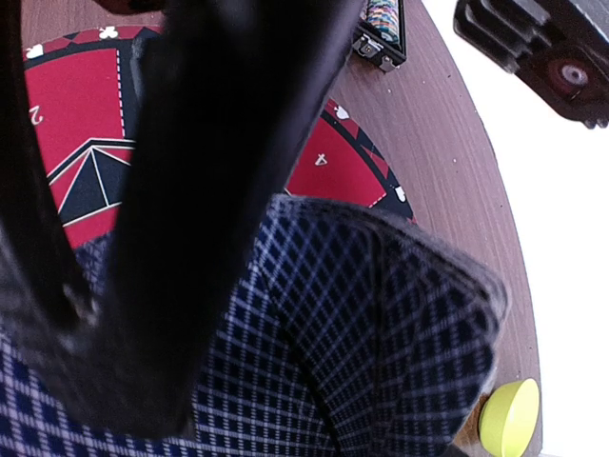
[request] Given the point at [83, 155] and the point at [520, 175], return the one closer to the camera.
[reply] point at [83, 155]
[request] Report the depth value at the point at [390, 211]. In centimeters, please. Leave out the unit.
[reply] 28.9
[request] Give the depth of the point at [77, 149] relative to the camera. In centimeters, please. Leave out the unit.
[reply] 16.5
